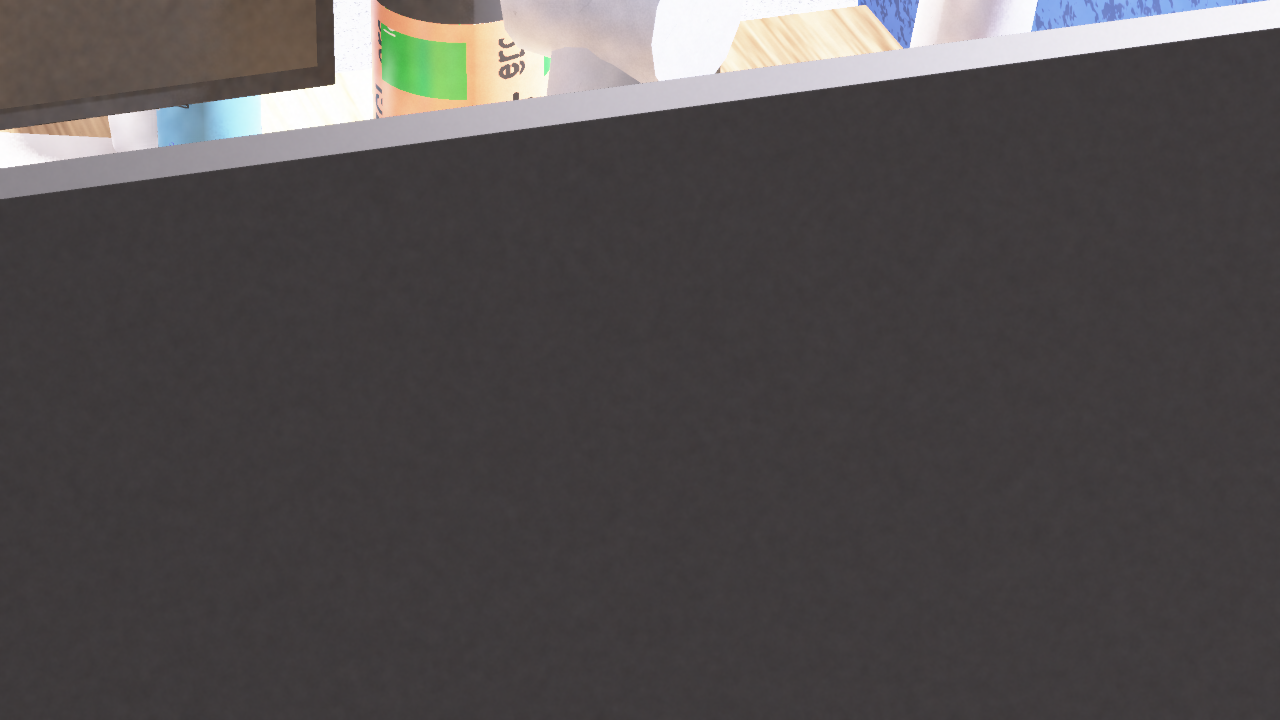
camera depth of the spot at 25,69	2.09 m
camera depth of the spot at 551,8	1.70 m
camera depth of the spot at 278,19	2.12 m
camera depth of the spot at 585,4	1.69 m
